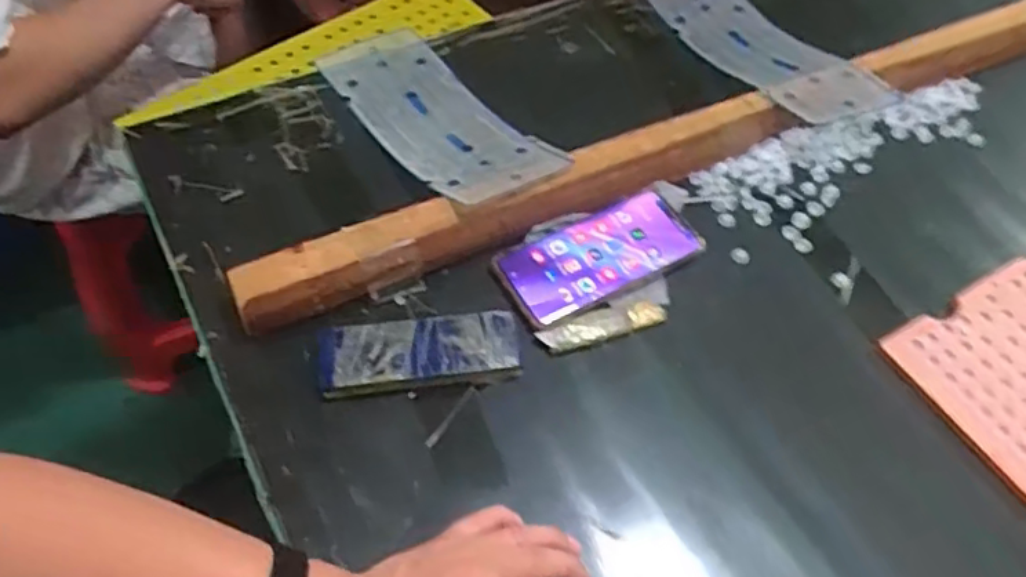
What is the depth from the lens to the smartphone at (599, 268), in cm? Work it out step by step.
Edge pixels: (510, 295), (682, 218)
Actual span across the view ≈ 15.5 cm
Span in the image = √((682 − 510)² + (295 − 218)²) = 188 px
Focal length ≈ 770 px
Distance from the camera = focal length × actual span ÷ span in the image = 770 × 15.5 ÷ 188 = 63.5 cm
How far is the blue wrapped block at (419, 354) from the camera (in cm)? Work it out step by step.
Edge pixels: (318, 364), (519, 343)
Actual span across the view ≈ 15.1 cm
Span in the image = √((519 − 318)² + (364 − 343)²) = 202 px
Distance from the camera = focal length × actual span ÷ span in the image = 770 × 15.1 ÷ 202 = 57.6 cm
